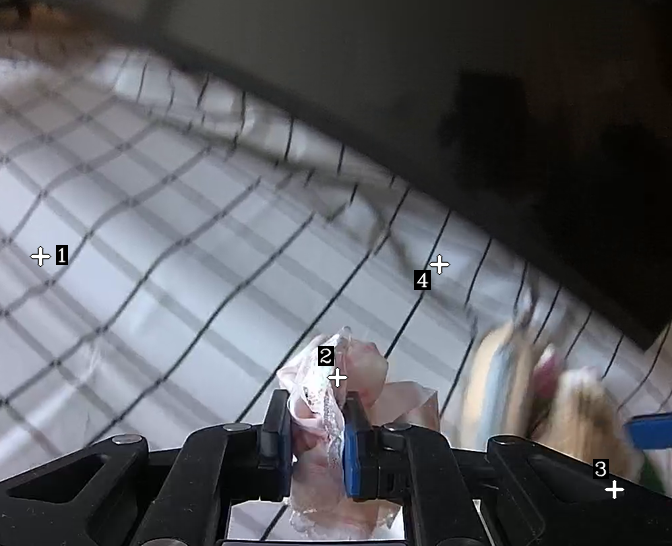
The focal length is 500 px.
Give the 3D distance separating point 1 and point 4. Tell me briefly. Looks like 12.8 inches.
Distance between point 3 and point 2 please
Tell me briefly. Somewhere around 3.2 inches.
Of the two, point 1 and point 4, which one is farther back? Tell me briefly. Point 4 is further away.
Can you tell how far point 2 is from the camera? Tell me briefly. Approximately 5.3 inches.
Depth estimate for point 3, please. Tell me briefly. I'd say 2.7 inches.
